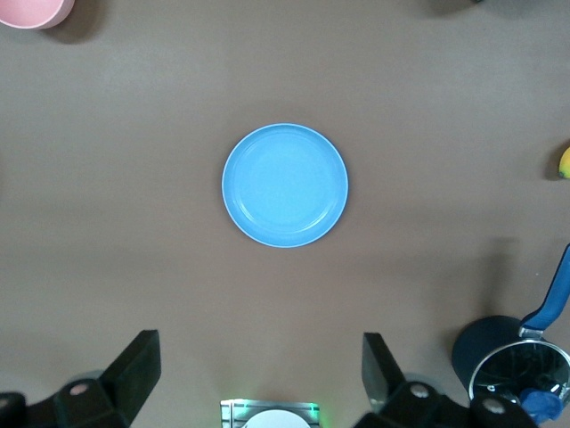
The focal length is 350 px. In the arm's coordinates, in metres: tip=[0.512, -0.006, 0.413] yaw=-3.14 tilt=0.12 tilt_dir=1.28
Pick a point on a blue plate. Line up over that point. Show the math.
Blue plate: at (285, 185)
Where the gripper would land: (286, 193)
Gap right in the picture ~ -0.002 m
Gap up in the picture ~ 0.013 m
Picture right, in the arm's axes = (cos(yaw), sin(yaw)) = (cos(-3.14), sin(-3.14)) = (-1.000, -0.002)
Picture up, in the arm's axes = (-sin(yaw), cos(yaw)) = (0.002, -1.000)
Move = gap right * picture right + gap up * picture up = -0.002 * (-1.000, -0.002) + 0.013 * (0.002, -1.000) = (0.002, -0.013) m
Target = tip + move = (0.512, -0.006) + (0.002, -0.013) = (0.514, -0.019) m
Length of the move = sqrt(0.002**2 + (-0.013)**2) = 0.013 m
Lined up to begin with (within 0.02 m)? 0.013 < 0.02, so yes
